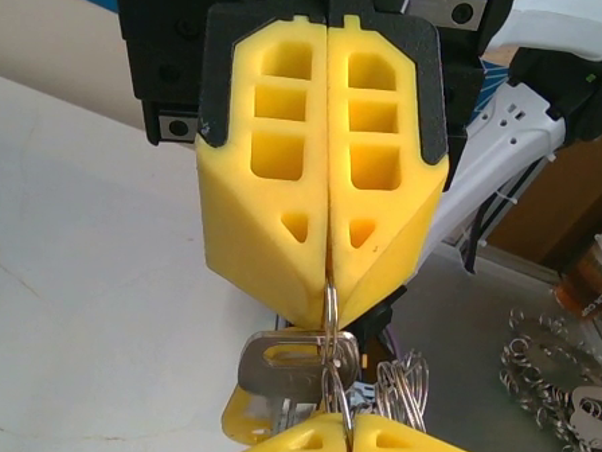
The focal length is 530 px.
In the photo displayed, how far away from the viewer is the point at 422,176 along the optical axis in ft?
0.336

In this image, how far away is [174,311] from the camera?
0.524m

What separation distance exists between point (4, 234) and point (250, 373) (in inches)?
19.27

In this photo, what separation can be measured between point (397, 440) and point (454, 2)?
0.116 m

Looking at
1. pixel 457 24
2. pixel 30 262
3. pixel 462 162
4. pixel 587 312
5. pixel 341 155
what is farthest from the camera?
pixel 587 312

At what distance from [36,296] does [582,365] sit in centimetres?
67.5

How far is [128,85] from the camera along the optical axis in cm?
72.6

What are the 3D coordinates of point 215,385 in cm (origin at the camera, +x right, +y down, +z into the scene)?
(-7.6, 14.4, 47.9)

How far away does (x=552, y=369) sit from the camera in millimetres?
662

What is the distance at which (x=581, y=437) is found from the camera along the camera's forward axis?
58.0cm

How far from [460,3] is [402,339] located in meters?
0.525

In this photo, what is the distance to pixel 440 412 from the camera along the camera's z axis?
558mm

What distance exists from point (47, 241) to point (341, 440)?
20.38 inches

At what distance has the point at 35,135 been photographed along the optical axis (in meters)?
0.642

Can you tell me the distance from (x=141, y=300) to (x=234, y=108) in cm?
44.8

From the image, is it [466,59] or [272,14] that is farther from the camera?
[466,59]

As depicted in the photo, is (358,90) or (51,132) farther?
(51,132)

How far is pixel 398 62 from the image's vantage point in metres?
0.113

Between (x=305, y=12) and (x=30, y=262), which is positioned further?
(x=30, y=262)

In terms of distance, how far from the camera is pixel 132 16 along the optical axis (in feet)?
0.442

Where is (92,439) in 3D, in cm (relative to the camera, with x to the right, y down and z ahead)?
(-15.7, 16.1, 40.3)

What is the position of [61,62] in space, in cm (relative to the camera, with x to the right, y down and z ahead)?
(-30.8, -21.0, 71.2)

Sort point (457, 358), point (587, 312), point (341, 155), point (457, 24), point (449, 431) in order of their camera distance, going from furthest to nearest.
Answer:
point (587, 312) > point (457, 358) > point (449, 431) > point (457, 24) > point (341, 155)
